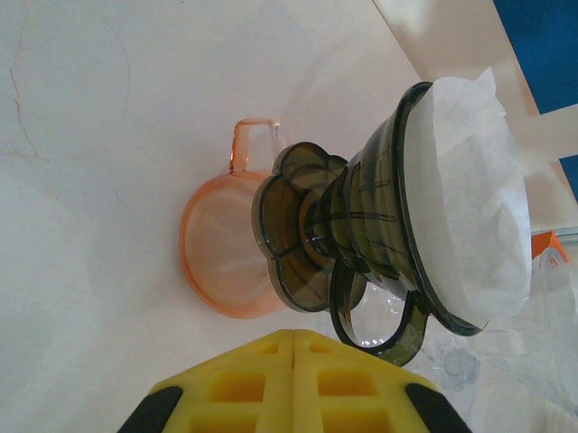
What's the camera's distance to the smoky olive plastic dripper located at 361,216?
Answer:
137 mm
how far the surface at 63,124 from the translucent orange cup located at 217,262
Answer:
126 mm
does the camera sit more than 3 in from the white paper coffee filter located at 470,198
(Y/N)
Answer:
Y
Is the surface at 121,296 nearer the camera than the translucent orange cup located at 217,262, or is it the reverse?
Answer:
the surface at 121,296
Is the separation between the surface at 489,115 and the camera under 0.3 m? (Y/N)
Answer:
Y
